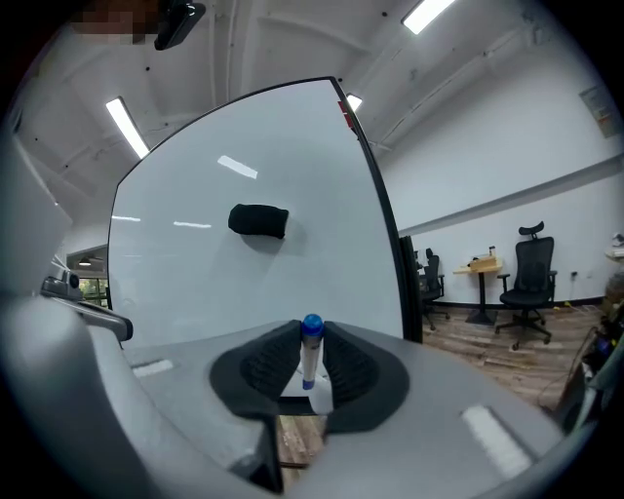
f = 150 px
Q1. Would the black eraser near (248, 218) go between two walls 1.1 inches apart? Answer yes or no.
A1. No.

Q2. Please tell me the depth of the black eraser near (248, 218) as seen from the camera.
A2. 24.8 centimeters.

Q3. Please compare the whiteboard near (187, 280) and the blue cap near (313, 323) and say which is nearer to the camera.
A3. The blue cap.

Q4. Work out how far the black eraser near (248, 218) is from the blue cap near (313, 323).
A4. 21.6 centimeters.

